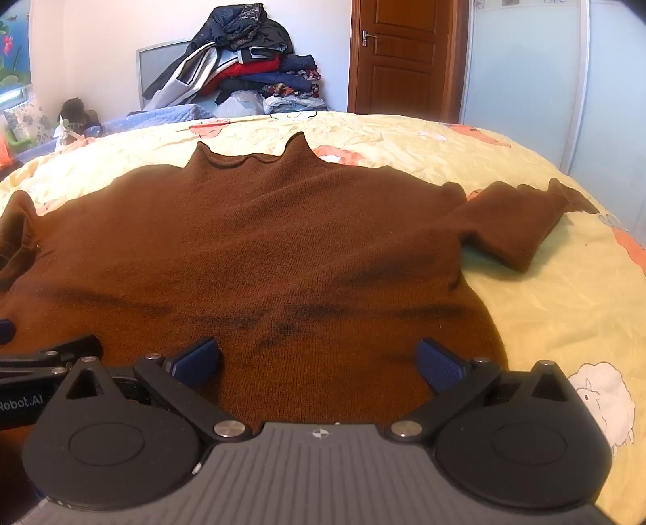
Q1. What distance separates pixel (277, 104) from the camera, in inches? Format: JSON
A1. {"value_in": 69.8}

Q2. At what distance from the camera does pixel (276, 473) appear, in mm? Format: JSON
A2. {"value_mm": 43}

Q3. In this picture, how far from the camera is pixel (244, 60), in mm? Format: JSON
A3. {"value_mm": 1489}

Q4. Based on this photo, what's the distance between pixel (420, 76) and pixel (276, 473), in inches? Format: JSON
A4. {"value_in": 106.7}

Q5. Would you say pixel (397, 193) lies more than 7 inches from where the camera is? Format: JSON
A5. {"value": true}

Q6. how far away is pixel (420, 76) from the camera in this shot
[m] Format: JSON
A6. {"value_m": 2.026}

